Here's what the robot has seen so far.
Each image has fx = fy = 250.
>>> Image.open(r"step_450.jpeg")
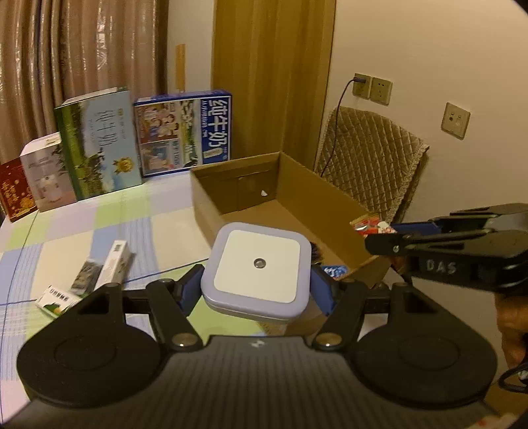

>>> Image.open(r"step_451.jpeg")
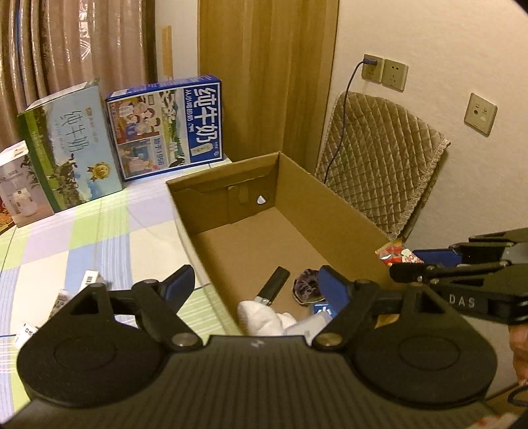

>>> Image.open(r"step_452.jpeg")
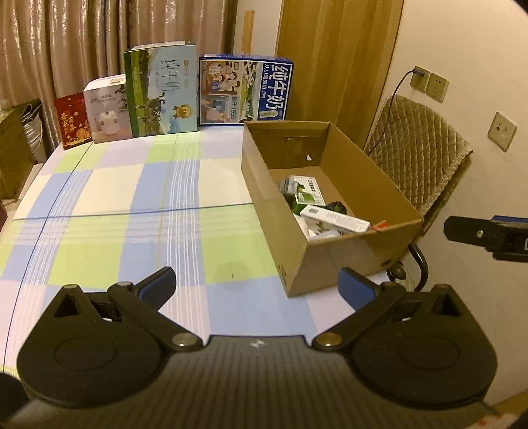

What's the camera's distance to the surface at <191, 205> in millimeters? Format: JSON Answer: {"value_mm": 490}
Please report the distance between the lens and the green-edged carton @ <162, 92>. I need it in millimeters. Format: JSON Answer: {"value_mm": 596}
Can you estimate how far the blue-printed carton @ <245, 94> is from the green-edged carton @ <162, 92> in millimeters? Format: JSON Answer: {"value_mm": 252}
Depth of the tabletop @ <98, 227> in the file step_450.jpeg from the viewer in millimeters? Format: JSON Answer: {"value_mm": 491}
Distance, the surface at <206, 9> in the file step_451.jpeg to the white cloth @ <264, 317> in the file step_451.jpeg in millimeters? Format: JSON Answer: {"value_mm": 702}
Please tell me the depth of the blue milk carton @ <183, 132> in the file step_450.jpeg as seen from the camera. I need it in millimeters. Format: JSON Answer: {"value_mm": 658}
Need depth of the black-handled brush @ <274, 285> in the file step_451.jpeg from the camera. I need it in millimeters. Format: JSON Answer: {"value_mm": 369}
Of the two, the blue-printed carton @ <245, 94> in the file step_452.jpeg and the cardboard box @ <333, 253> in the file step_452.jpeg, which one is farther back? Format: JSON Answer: {"value": "blue-printed carton"}
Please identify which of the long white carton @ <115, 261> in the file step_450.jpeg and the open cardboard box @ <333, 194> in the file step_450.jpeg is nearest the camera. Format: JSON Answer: {"value": "long white carton"}
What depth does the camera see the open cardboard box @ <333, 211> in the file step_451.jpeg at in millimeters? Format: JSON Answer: {"value_mm": 365}
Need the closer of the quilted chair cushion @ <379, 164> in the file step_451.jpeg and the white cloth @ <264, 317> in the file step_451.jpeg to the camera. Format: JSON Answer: {"value": "white cloth"}
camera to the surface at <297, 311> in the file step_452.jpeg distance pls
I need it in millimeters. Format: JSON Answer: {"value_mm": 343}
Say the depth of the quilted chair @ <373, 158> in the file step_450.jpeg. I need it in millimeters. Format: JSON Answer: {"value_mm": 775}
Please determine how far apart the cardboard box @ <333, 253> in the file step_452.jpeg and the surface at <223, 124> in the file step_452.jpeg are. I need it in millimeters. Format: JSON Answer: {"value_mm": 600}
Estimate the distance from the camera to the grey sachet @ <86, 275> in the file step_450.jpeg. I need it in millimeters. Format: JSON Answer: {"value_mm": 352}
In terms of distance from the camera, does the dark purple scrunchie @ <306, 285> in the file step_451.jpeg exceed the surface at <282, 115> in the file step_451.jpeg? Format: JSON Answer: {"value": false}
